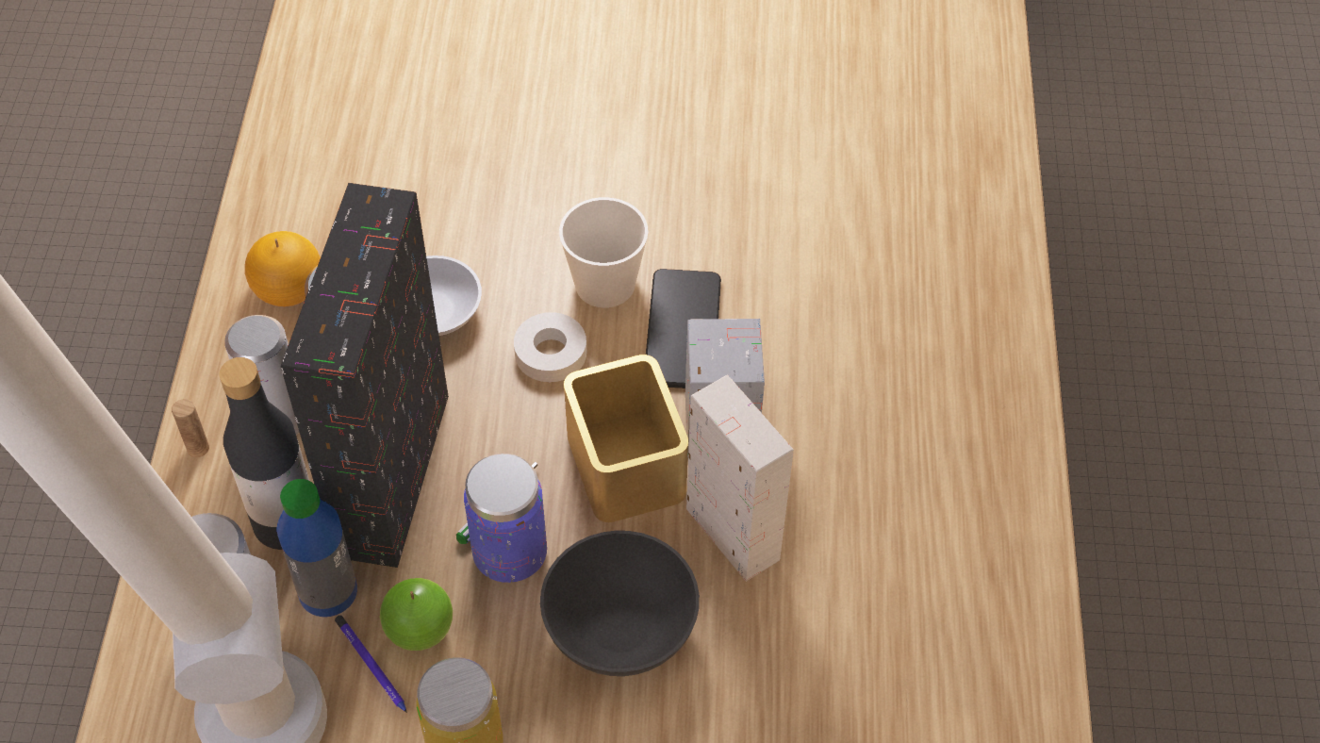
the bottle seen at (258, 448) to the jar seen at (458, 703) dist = 0.27m
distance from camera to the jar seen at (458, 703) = 1.38m
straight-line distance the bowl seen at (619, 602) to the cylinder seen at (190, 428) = 0.42m
